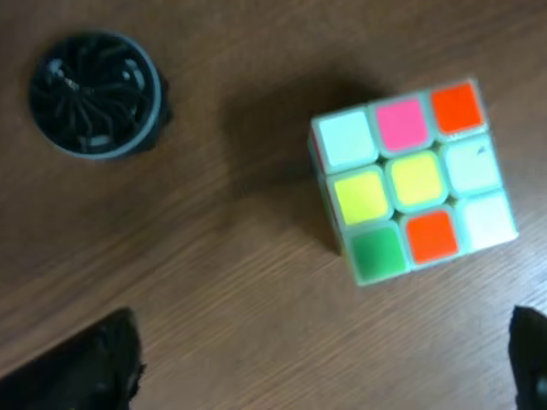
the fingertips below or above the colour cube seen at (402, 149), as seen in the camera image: Below.
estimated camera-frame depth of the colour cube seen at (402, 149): 5in.
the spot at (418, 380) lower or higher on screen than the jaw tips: Lower.
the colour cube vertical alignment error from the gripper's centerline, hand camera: Up: 1in.
